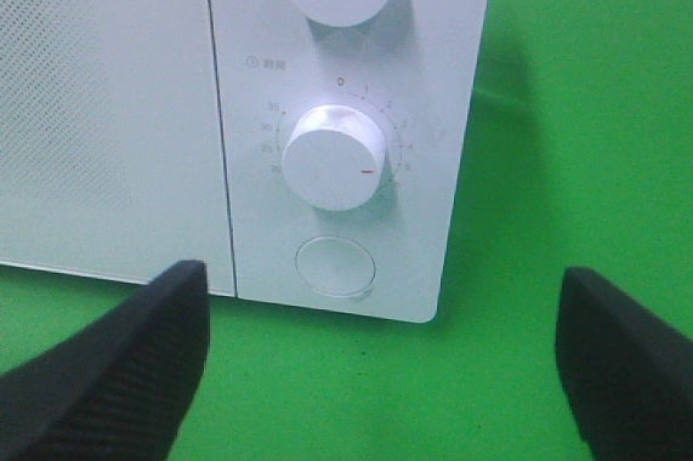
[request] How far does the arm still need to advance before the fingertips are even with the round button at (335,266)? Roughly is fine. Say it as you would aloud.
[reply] one hundred twenty-five millimetres
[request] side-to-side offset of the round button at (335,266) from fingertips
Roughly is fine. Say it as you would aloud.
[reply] left: twenty-one millimetres
